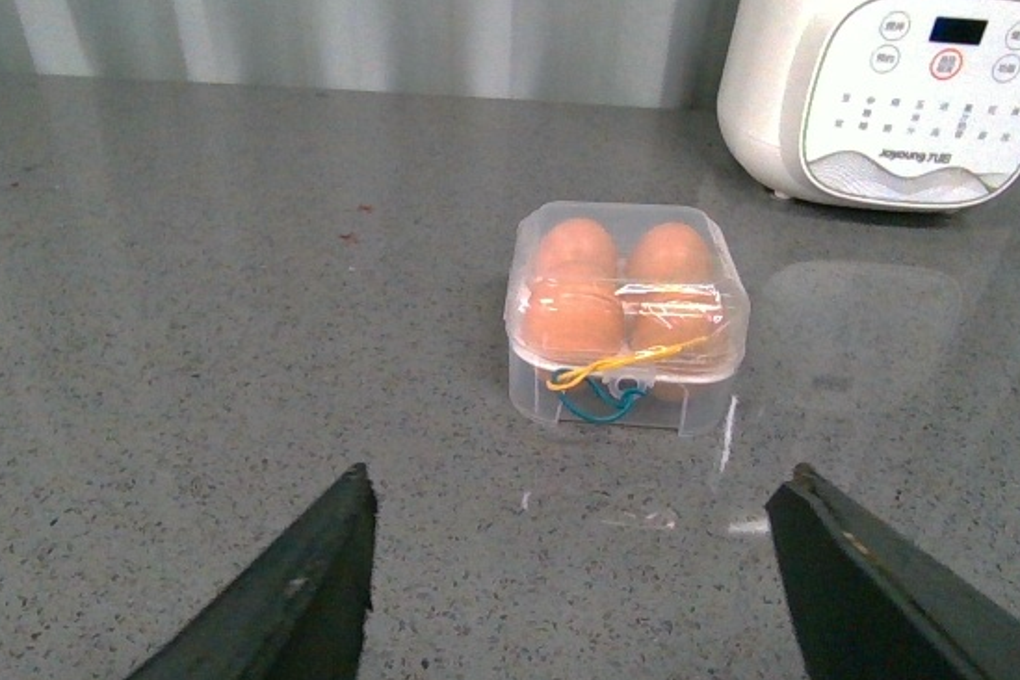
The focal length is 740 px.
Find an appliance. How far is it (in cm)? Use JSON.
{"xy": [903, 45], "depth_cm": 44.1}
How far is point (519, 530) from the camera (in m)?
0.263
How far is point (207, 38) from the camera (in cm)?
71.9
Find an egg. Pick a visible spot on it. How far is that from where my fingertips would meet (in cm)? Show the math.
Where the fingertips would meet: at (569, 490), depth ≈ 10.2 cm
Egg: at (573, 314), depth ≈ 29.2 cm
Forward = object depth − fingertip depth = 29.2 − 10.2 = 19.0 cm
Right of the fingertips ≈ 1.8 cm
Down from the fingertips ≈ -2.9 cm
Total distance = √(forward² + right² + down²) = √(19.0² + 1.8² + (-2.9)²) = 19.3 cm
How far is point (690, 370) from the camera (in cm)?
29.4
